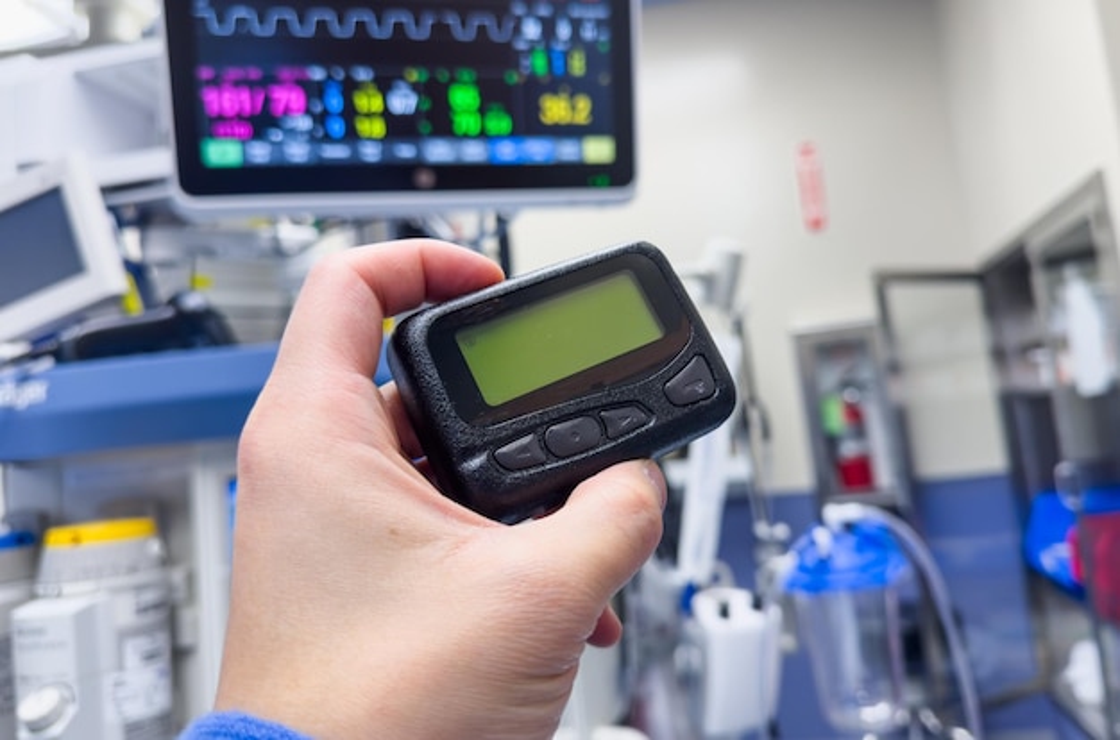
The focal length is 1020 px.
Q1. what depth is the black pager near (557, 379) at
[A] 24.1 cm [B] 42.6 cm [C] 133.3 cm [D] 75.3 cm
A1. A

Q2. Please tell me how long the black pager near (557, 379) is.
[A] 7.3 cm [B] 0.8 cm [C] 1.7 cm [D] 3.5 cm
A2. A

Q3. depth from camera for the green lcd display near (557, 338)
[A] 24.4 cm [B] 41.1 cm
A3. A

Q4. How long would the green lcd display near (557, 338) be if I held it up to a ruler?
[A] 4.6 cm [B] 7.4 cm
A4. A

